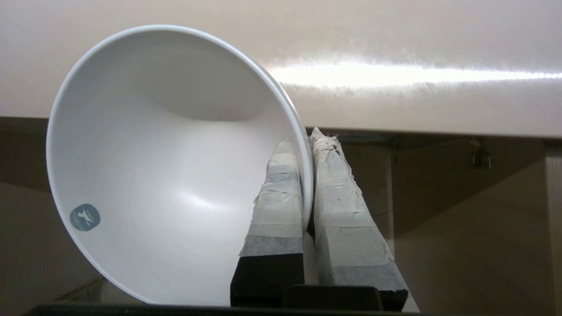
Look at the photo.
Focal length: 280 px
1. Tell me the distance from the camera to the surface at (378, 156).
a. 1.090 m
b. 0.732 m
a. 1.090 m
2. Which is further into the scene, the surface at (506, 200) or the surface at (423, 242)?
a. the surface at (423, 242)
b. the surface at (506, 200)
a. the surface at (423, 242)
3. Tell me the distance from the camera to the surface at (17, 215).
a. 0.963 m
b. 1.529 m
a. 0.963 m
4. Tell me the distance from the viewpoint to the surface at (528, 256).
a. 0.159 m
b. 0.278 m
b. 0.278 m
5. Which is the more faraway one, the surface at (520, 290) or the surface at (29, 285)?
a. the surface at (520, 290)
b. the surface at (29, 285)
b. the surface at (29, 285)
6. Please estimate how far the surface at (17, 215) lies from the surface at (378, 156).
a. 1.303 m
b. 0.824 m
a. 1.303 m
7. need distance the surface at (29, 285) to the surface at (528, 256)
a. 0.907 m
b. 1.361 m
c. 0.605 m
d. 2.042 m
b. 1.361 m
